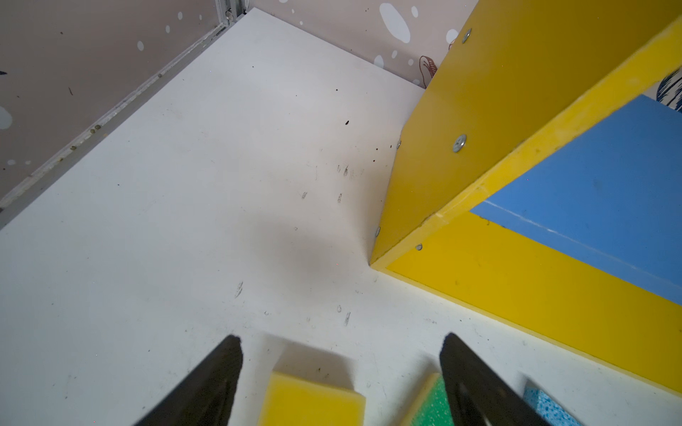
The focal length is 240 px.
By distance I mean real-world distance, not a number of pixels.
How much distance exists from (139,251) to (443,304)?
0.940ft

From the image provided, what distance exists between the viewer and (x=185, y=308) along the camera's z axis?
19.4 centimetres

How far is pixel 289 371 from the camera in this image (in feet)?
0.629

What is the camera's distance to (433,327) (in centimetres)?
23.3

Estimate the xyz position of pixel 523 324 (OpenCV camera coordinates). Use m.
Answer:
(0.187, 0.112, 0.244)

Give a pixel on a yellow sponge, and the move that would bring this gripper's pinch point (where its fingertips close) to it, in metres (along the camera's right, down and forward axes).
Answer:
(311, 400), offset (-0.018, 0.071, 0.068)

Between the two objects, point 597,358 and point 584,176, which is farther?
point 597,358

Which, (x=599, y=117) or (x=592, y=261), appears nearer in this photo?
(x=599, y=117)

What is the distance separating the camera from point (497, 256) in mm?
272

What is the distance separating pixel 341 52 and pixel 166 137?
287mm

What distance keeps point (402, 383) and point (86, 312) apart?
0.255 metres

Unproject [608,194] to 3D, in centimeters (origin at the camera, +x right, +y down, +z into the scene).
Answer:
(16.7, -0.8, 14.9)

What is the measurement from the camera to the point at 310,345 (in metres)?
0.203

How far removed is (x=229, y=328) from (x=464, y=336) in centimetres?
21.8

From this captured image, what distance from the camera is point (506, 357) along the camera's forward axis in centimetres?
23.7

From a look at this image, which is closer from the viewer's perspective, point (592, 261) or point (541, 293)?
point (592, 261)

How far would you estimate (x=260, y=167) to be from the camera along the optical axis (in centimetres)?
26.6

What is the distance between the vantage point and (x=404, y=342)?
8.71 inches
